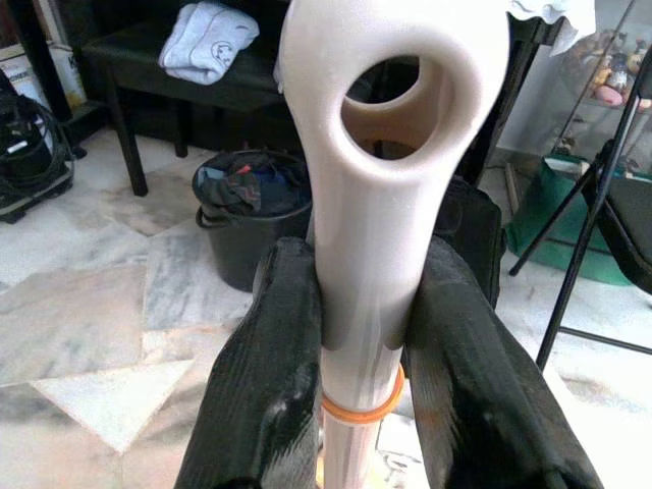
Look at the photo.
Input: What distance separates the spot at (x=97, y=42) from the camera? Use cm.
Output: 97.8 cm
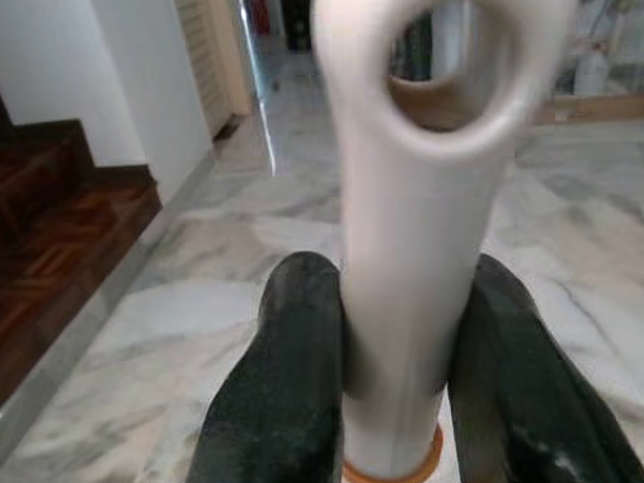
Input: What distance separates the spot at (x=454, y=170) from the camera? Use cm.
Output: 6.1 cm
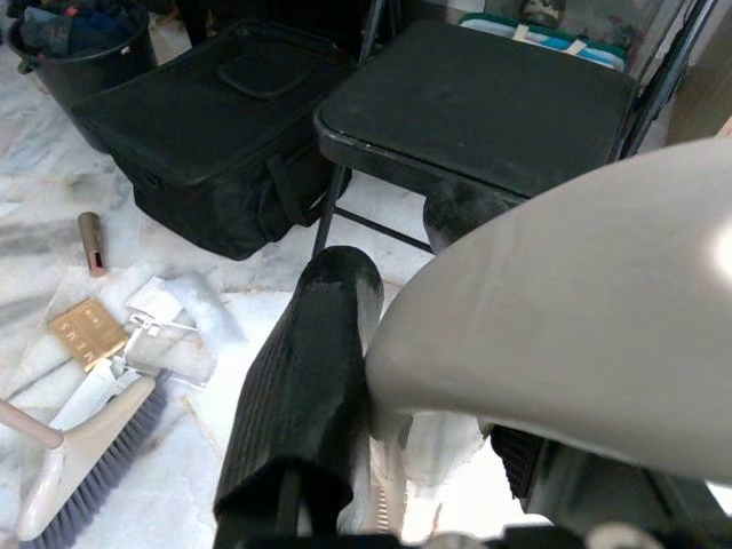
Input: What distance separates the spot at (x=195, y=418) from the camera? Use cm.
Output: 74.7 cm
